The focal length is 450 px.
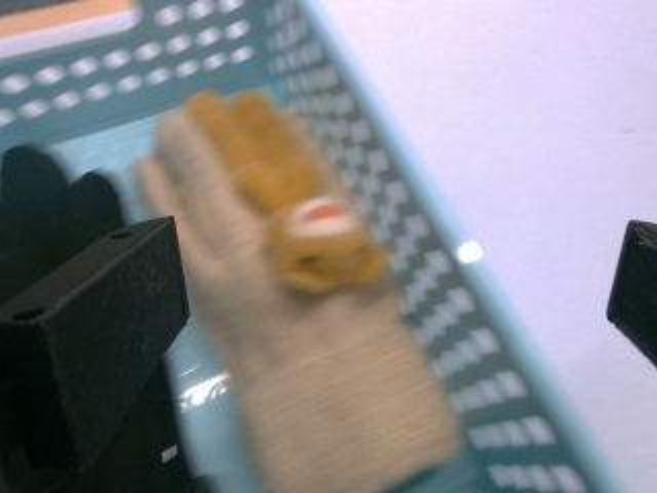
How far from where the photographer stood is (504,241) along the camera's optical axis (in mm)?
231

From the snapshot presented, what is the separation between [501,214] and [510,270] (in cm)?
3.3

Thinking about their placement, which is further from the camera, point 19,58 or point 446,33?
point 446,33

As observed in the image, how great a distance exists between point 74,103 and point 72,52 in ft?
0.09

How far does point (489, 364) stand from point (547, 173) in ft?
0.50

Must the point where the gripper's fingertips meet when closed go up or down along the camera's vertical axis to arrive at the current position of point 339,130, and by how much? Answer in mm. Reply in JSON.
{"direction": "up", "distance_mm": 51}

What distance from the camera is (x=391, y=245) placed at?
181mm

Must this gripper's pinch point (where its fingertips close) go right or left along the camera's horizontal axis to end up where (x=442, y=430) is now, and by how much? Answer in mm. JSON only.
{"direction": "right", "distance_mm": 24}

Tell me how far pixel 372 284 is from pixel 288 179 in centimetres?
6.0

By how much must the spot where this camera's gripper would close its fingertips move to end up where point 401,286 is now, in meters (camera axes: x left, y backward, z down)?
(-0.010, -0.073, 0.015)

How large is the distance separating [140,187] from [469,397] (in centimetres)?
17.3

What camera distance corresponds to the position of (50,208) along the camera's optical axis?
8.11 inches

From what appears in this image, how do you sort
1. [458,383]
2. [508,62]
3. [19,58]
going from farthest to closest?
[508,62], [19,58], [458,383]

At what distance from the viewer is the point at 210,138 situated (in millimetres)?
211

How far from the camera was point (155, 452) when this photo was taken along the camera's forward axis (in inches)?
6.82

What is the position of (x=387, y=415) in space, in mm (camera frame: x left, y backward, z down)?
(-22, -167, 64)

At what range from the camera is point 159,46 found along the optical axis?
0.21 metres

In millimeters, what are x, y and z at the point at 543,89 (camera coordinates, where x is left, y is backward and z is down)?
(-140, -279, -103)

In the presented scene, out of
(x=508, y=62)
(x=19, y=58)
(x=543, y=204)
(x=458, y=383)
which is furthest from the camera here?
(x=508, y=62)

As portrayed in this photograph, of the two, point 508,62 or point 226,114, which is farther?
point 508,62

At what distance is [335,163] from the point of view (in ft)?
0.66

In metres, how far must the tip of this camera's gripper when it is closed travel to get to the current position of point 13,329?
0.08

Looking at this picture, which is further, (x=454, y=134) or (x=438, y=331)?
(x=454, y=134)

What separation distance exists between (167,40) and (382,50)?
0.13 meters

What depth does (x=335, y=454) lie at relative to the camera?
0.16 metres

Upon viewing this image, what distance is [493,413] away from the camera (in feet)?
0.51

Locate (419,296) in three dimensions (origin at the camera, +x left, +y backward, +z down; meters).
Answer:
(-0.036, -0.173, 0.020)
